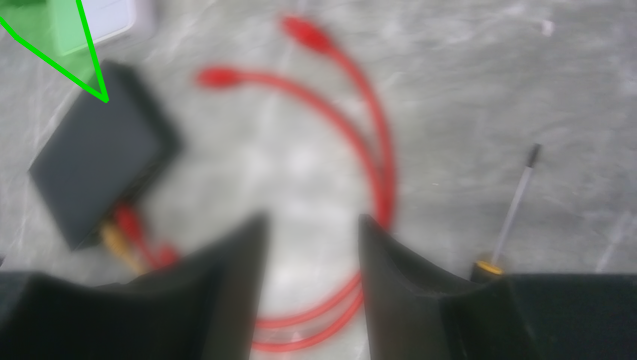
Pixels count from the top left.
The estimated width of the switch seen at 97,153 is 0.10 metres.
